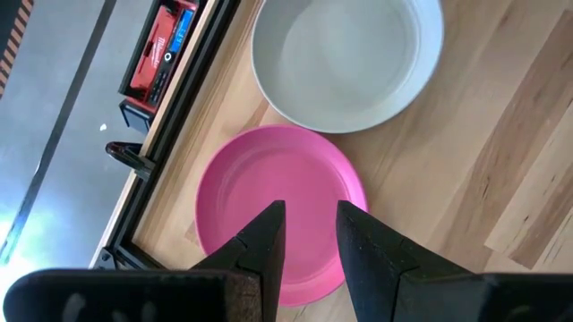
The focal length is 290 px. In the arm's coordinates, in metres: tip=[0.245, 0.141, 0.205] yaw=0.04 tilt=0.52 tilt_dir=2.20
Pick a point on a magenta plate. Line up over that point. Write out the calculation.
Magenta plate: at (279, 164)
Where the gripper would land: (358, 195)
Offset right in the picture ~ -0.088 m
Offset up in the picture ~ 0.036 m
Picture right, in the arm's axes = (cos(yaw), sin(yaw)) = (cos(0.04), sin(0.04)) = (0.999, 0.040)
Picture up, in the arm's axes = (-sin(yaw), cos(yaw)) = (-0.040, 0.999)
Move = offset right * picture right + offset up * picture up = -0.088 * (0.999, 0.040) + 0.036 * (-0.040, 0.999) = (-0.089, 0.032) m
New position = tip + move = (0.245, 0.141) + (-0.089, 0.032) = (0.156, 0.173) m
Length of the move = sqrt((-0.089)**2 + 0.032**2) = 0.095 m
Lined up to begin with (within 0.02 m)? 0.095 >= 0.02, so no
